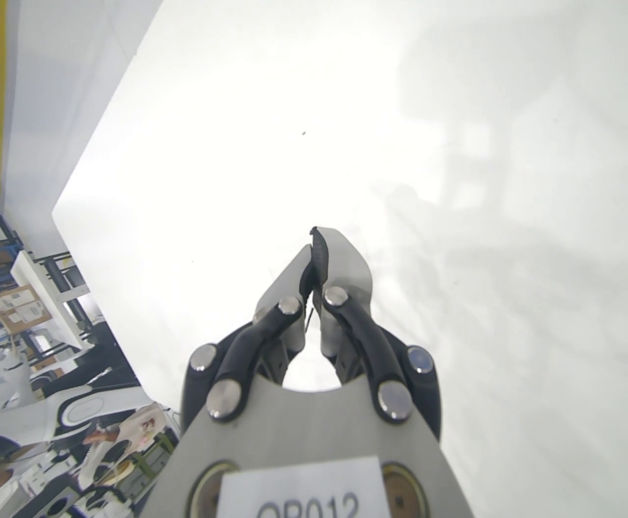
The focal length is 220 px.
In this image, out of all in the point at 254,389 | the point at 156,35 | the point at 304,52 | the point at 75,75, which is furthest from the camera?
the point at 75,75

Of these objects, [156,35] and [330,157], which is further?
[156,35]

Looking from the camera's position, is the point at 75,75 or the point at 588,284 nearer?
the point at 588,284

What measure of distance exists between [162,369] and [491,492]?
1.996 feet

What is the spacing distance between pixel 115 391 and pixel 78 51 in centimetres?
211.4

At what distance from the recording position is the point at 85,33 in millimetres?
1218

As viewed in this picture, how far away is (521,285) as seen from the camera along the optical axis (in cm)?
12.9

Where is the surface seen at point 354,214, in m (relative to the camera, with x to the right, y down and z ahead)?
(0.019, -0.021, 0.168)

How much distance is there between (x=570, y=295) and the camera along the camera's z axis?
4.77 inches

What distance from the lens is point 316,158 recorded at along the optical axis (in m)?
0.166

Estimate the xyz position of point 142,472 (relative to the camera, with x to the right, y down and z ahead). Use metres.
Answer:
(-2.105, 2.577, 2.418)

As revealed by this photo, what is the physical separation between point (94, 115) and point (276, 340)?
2.227m

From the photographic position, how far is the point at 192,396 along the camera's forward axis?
0.061 metres

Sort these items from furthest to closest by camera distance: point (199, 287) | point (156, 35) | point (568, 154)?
point (199, 287), point (156, 35), point (568, 154)

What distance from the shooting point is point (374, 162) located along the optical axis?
0.485 feet

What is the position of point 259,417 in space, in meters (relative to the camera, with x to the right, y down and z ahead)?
(-0.018, 0.044, 0.055)

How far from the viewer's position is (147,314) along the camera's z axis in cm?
42.7

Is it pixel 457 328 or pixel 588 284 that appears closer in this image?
pixel 588 284

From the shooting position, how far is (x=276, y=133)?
0.174 m

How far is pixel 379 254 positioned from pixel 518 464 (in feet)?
0.639

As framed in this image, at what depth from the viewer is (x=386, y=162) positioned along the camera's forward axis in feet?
0.473

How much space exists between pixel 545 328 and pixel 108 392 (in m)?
2.140
